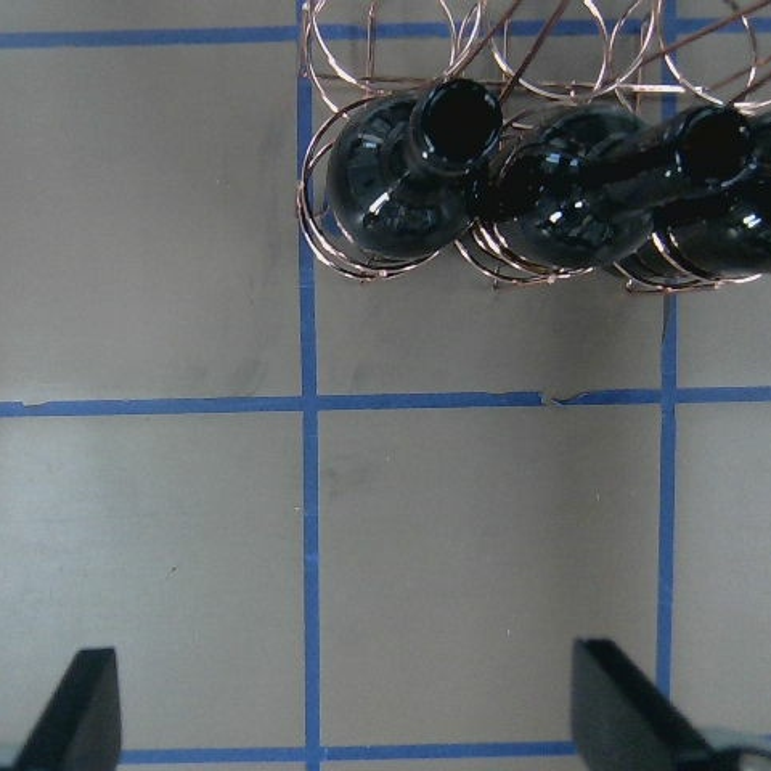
What distance along the pointing axis separates the jaws from the bottle seen at [436, 161]?
Answer:
about 8.6 centimetres
Where does the bottle seen at [436, 161] sit laterally compared with the fingertips?
Answer:
3.6 centimetres right
Camera frame question: should the TCP go up or down to point at the bottle seen at [436, 161]?
Answer:
up
